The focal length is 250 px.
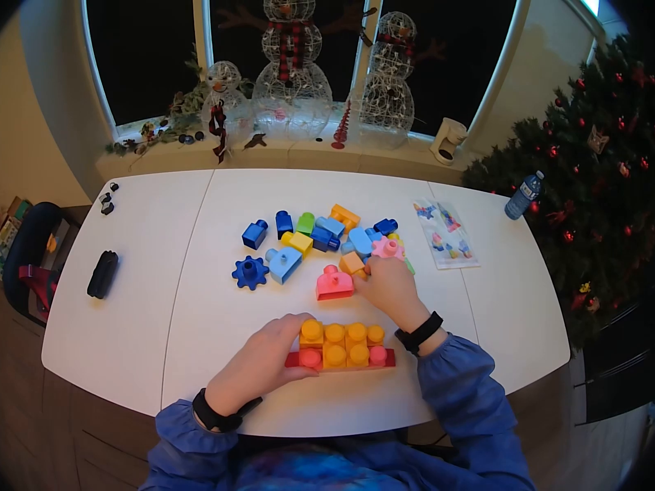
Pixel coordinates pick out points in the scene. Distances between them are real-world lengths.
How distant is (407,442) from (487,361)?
43.5 centimetres

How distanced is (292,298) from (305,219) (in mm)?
162

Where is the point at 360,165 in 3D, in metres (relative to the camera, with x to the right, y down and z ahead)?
(0.188, -0.442, 1.344)

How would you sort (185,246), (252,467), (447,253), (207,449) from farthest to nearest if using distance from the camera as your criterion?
(447,253)
(185,246)
(252,467)
(207,449)

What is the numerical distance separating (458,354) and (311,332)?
0.672 ft

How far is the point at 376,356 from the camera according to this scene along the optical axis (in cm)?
32.2

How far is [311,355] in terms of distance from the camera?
0.318 meters

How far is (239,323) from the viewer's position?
1.290 feet

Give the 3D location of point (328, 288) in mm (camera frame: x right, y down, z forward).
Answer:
(2, 71, 418)

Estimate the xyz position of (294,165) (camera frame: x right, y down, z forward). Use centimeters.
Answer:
(-17.7, -43.5, 131.2)

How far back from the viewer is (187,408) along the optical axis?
0.247 metres

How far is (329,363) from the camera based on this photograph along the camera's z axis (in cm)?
31.2

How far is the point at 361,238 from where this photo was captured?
19.30 inches

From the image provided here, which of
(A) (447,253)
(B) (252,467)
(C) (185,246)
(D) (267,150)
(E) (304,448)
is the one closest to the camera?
(B) (252,467)

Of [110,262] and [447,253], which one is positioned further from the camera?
[447,253]

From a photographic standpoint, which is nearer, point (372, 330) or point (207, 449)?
point (207, 449)

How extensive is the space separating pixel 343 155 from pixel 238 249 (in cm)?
97.6

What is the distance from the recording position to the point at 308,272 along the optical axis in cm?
46.1

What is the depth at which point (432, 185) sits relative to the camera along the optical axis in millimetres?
663

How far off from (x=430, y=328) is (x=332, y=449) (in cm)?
29.8

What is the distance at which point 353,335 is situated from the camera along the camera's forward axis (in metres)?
0.323

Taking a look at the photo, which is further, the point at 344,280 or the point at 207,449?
the point at 344,280

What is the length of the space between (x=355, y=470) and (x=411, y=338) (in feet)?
0.780
